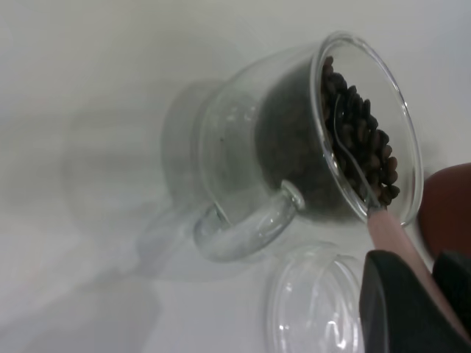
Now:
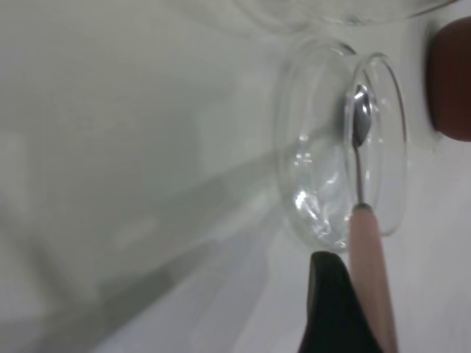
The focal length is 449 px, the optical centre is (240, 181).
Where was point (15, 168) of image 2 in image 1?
out of view
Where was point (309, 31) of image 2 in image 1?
[289, 240]
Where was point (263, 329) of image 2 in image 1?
out of view
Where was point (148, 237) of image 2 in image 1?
out of view
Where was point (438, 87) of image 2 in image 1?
[429, 231]
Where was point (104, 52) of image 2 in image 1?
[140, 322]
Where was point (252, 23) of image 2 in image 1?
[241, 256]
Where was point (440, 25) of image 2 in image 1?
[428, 170]
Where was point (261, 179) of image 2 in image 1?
out of view
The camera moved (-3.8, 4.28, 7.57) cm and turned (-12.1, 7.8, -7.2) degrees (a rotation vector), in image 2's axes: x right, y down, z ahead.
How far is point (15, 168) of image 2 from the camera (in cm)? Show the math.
Match in image 1: out of view, so can't triangulate
Estimated depth: about 9.2 cm
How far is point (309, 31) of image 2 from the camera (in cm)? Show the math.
Match in image 1: (289, 240)
Lens distortion: small
With the camera's turn undone = (289, 240) rotated by (12.1, -7.8, 7.2) degrees = (226, 147)
Disparity in y = 147 - 31 = 116 px
Pixels from centre = 147 - 181 = -34 px
Depth = (focal length * move down - pixels from centre * move ahead) / disparity = (449 * 4.28 - (-34) * 7.57) / 116 = (1921.72 - (-257.38)) / 116 = 2179.1 / 116 = 18.8 cm
